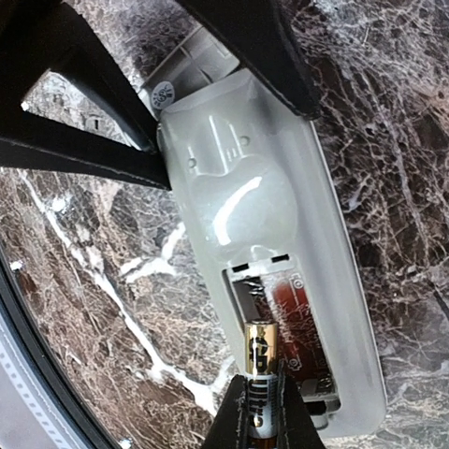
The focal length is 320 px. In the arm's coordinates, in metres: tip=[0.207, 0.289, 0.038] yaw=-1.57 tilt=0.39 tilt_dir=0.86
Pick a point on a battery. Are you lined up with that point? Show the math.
Battery: pixel (260, 331)
Spot straight below the gripper: (261, 387)
Gap right in the picture ~ 0.001 m
Gap up in the picture ~ 0.024 m
Picture right, in the arm's axes = (cos(yaw), sin(yaw)) = (cos(-1.57), sin(-1.57)) = (0.001, -1.000)
Picture up, in the arm's axes = (-sin(yaw), cos(yaw)) = (1.000, 0.001)
Move = gap right * picture right + gap up * picture up = 0.001 * (0.001, -1.000) + 0.024 * (1.000, 0.001) = (0.024, -0.001) m
Goal = tip + move = (0.207, 0.289) + (0.024, -0.001) = (0.231, 0.288) m
Distance to move = sqrt(0.024**2 + (-0.001)**2) = 0.024 m
Lined up (within 0.02 m)? 0.024 >= 0.02, so no
